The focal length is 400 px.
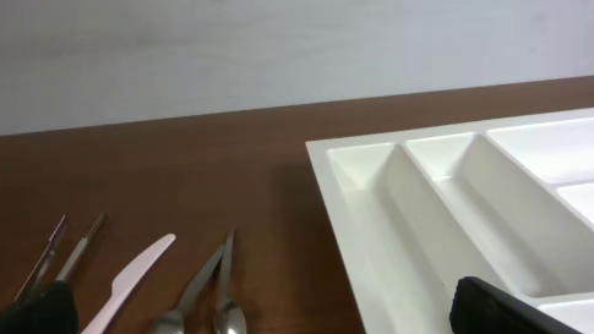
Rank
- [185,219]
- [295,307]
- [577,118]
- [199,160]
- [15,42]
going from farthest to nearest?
1. [15,42]
2. [199,160]
3. [577,118]
4. [185,219]
5. [295,307]

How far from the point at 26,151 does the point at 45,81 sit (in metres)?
0.109

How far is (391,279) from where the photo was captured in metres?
0.317

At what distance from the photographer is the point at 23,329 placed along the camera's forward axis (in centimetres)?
7.2

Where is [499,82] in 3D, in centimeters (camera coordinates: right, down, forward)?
(31.5, -13.2, 64.1)

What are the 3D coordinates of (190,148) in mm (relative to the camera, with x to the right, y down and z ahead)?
(-144, -25, 525)

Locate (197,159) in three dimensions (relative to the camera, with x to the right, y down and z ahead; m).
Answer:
(-0.127, -0.009, 0.501)

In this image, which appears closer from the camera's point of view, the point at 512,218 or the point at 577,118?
the point at 512,218

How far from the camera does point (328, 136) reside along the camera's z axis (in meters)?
0.531

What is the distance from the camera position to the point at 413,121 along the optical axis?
1.820ft

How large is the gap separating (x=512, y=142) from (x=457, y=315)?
1.233 feet

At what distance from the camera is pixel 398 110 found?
1.921 ft

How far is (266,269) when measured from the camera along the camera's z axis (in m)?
0.334

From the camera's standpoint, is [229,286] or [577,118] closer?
[229,286]

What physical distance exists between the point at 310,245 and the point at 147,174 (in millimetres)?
236

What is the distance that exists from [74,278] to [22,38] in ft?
1.310

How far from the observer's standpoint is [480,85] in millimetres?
641

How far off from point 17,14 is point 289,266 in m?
0.518

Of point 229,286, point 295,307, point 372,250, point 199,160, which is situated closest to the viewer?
point 295,307

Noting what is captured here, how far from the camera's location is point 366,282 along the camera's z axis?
25.6 cm

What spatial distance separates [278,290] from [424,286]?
111mm

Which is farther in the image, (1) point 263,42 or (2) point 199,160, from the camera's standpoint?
(1) point 263,42

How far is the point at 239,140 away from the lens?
1.764 ft
